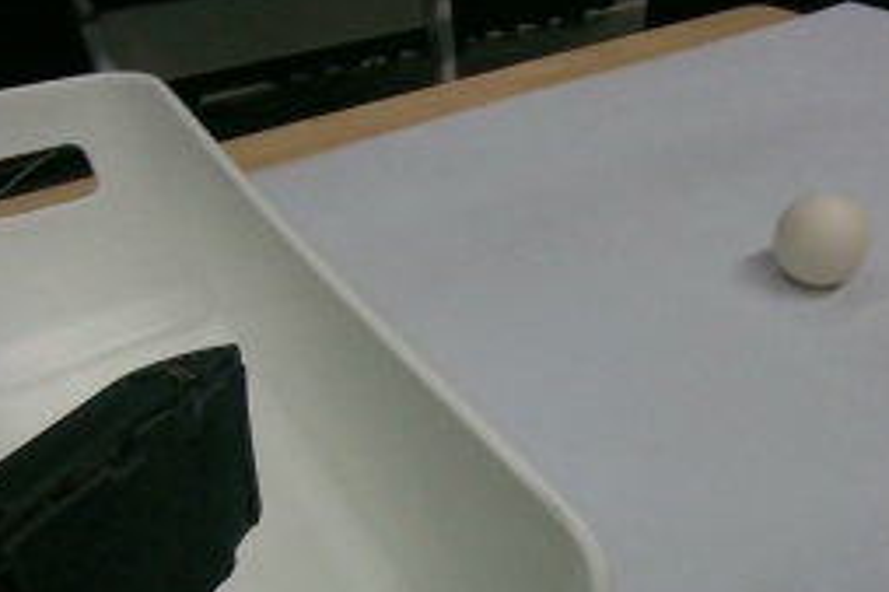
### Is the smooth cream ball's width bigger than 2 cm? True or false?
true

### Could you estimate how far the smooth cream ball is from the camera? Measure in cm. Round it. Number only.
31

